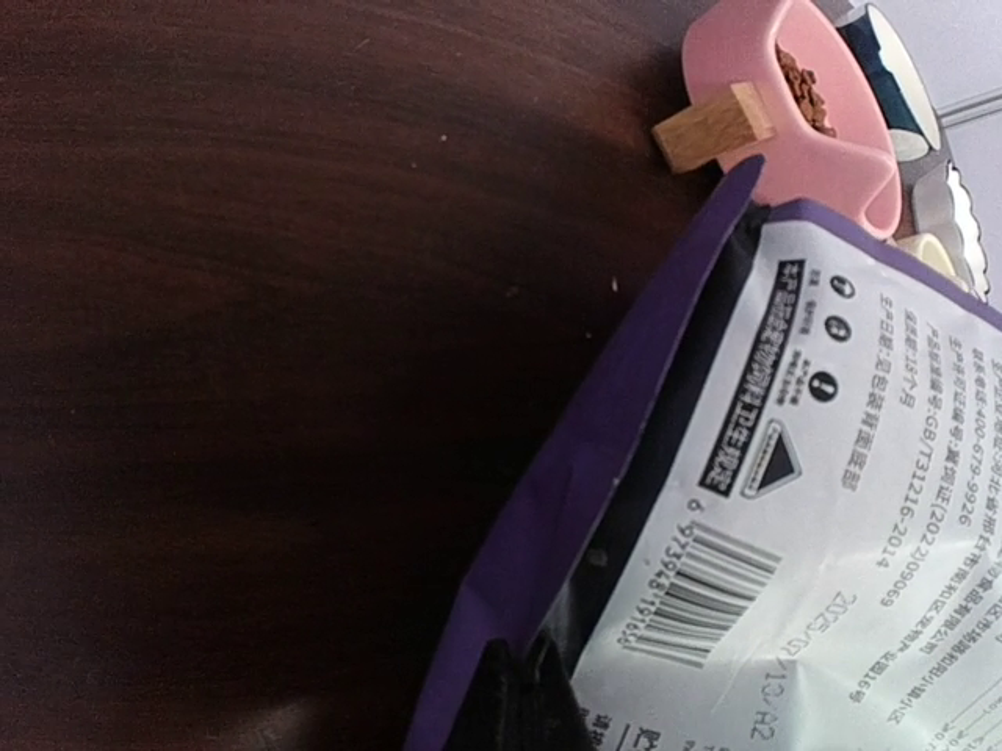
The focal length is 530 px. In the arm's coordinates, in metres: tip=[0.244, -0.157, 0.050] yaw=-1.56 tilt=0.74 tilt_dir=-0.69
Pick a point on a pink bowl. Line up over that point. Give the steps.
Pink bowl: at (847, 172)
Where the gripper would land: (438, 609)
Error right in the picture ≈ 0.112 m
Error up in the picture ≈ 0.133 m
Picture right, in the arm's axes = (cos(yaw), sin(yaw)) = (cos(-1.56), sin(-1.56)) = (0.011, -1.000)
Picture up, in the arm's axes = (-sin(yaw), cos(yaw)) = (1.000, 0.011)
Move = error right * picture right + error up * picture up = 0.112 * (0.011, -1.000) + 0.133 * (1.000, 0.011) = (0.134, -0.111) m
Goal = tip + move = (0.244, -0.157) + (0.134, -0.111) = (0.378, -0.268) m
Distance to move = sqrt(0.134^2 + (-0.111)^2) = 0.174 m
Lined up before the move (within 0.02 m)? 0.174 >= 0.02, so no
